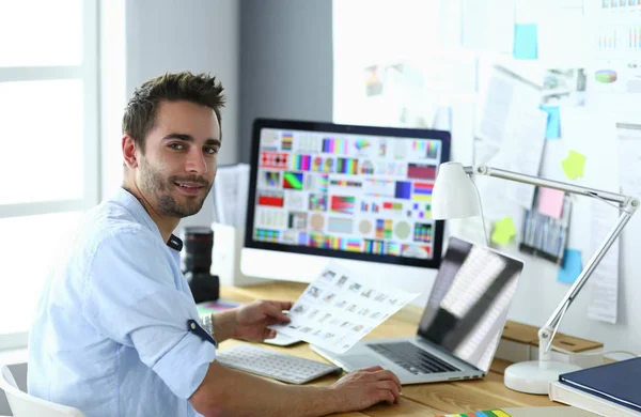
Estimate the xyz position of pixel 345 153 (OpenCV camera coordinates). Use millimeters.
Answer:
(66, -144, 2373)

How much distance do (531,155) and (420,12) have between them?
1.81ft

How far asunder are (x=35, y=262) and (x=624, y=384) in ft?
6.66

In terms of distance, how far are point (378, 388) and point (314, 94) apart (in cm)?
137

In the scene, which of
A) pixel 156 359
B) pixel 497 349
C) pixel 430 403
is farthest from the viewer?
pixel 497 349

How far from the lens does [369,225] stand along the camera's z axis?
235cm

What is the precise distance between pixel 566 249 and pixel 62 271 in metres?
1.17

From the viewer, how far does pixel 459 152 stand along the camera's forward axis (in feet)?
7.98

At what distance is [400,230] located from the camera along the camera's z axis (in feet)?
7.58

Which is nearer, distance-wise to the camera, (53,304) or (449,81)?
(53,304)

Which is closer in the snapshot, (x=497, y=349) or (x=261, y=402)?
(x=261, y=402)

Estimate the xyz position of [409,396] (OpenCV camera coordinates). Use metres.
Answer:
(0.18, 0.38, 1.82)

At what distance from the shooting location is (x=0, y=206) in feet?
9.09

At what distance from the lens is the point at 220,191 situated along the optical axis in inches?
107

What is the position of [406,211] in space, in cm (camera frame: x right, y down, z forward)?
(22, 1, 231)

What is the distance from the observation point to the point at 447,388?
1.87 m

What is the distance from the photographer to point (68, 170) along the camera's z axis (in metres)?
2.97

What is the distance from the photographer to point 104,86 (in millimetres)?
2898

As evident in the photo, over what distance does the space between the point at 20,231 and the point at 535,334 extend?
168cm

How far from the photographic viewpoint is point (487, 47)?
2.30 meters

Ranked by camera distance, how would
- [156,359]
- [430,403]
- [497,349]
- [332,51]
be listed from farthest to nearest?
[332,51] > [497,349] > [430,403] > [156,359]

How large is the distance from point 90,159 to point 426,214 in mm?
1220

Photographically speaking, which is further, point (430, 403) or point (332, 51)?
point (332, 51)
